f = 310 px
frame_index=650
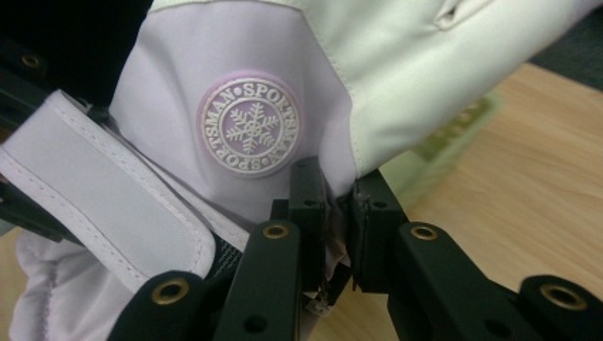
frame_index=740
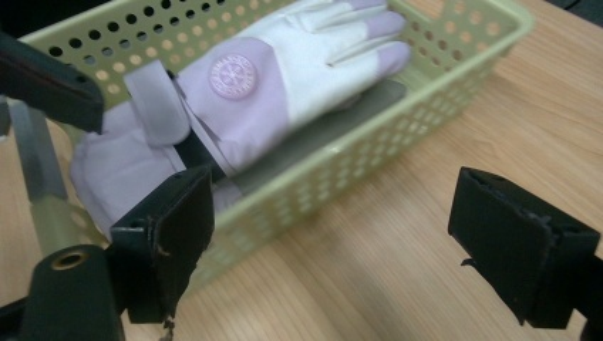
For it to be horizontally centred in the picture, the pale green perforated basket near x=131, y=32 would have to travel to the right.
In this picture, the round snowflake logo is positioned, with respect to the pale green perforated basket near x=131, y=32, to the right.
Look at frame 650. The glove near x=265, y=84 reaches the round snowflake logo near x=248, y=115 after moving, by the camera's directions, 5 mm left, 9 mm down and 2 mm forward.
